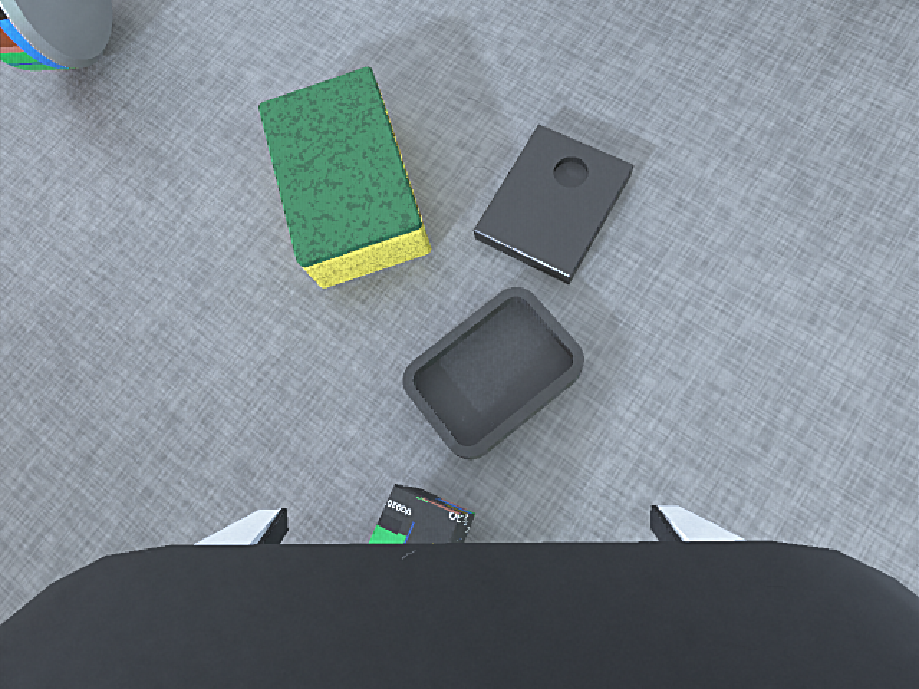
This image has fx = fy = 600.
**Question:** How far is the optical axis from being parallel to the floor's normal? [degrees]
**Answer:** 16 degrees

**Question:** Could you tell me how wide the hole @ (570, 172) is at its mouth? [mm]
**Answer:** 16 mm

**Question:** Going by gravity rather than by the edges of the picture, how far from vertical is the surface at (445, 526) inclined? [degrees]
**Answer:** 89 degrees

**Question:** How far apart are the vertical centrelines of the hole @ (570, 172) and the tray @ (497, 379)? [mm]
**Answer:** 100 mm

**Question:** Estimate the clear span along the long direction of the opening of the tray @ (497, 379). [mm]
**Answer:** 61 mm

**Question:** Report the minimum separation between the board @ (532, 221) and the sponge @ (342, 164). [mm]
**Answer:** 21 mm

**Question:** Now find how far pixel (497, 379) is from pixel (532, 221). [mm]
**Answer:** 74 mm

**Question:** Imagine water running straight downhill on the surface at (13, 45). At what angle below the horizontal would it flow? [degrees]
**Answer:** 89 degrees

